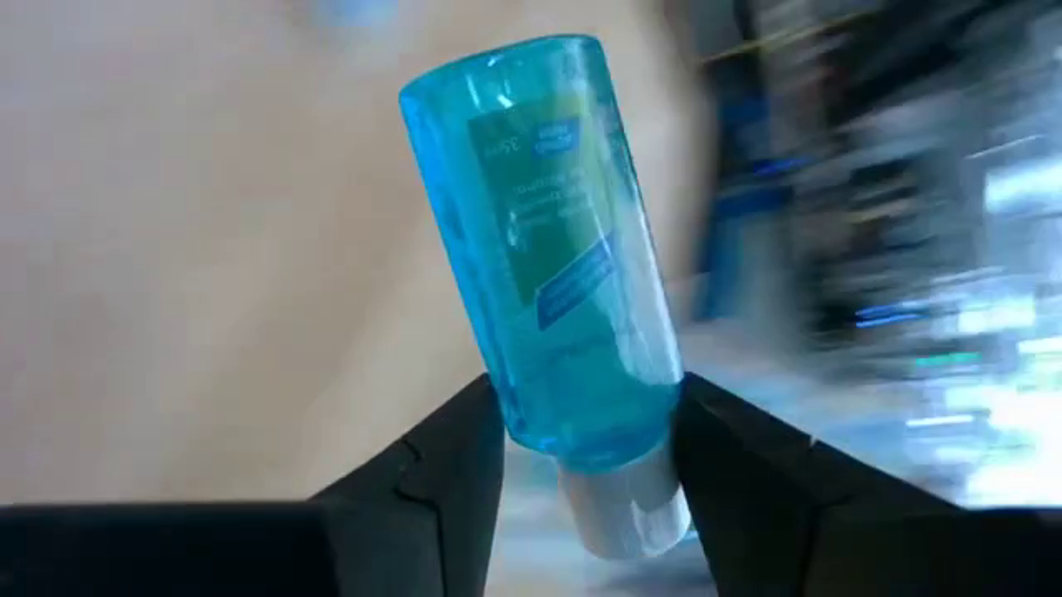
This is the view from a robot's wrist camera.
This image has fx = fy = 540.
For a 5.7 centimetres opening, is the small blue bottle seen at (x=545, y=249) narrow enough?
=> Yes.
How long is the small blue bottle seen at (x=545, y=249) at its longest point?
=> 8.9 centimetres.
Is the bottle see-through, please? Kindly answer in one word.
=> Yes
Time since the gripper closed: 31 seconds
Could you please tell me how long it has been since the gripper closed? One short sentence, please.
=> It has been 31 seconds since the gripper closed.
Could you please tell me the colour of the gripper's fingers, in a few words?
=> Black
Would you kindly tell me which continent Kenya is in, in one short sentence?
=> Kenya is in Africa.
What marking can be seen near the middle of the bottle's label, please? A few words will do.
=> A slanted dark blue band
